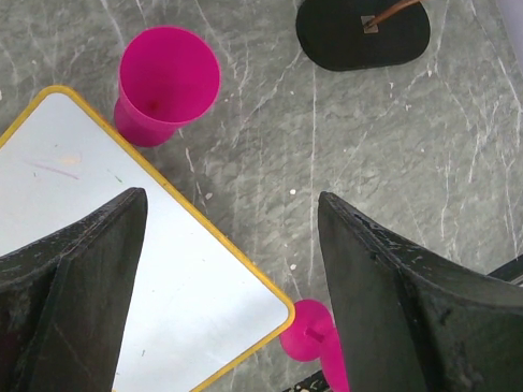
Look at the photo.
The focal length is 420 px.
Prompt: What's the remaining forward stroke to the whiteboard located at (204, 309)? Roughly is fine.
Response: About 5 cm along the axis.

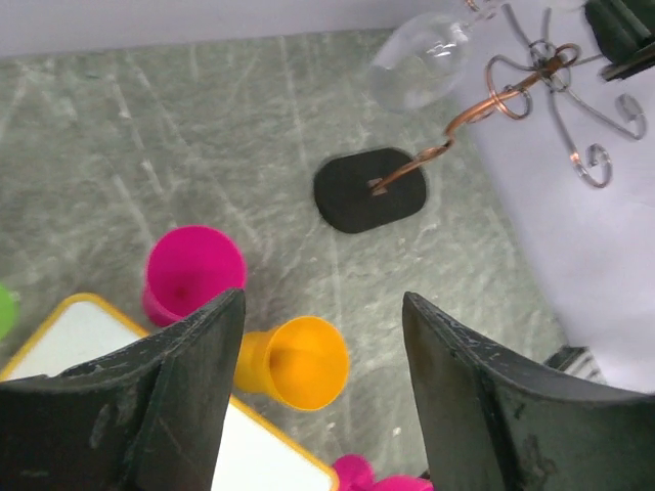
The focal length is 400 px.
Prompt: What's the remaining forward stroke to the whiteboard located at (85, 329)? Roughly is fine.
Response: About 7 cm along the axis.

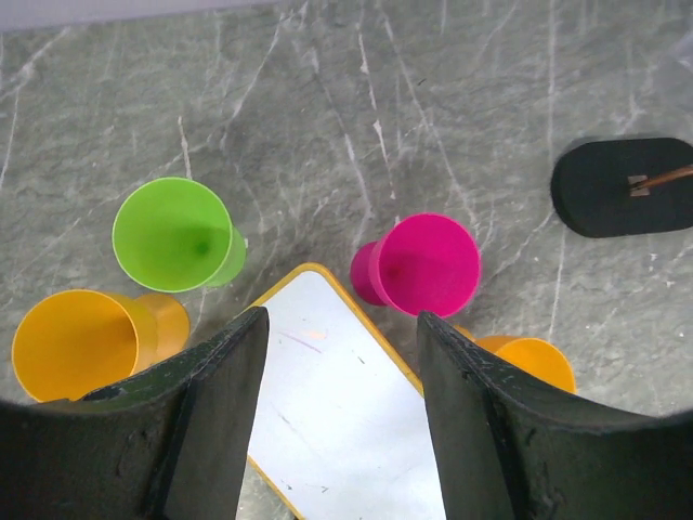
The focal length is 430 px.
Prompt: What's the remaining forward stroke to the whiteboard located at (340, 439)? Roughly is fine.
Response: About 5 cm along the axis.

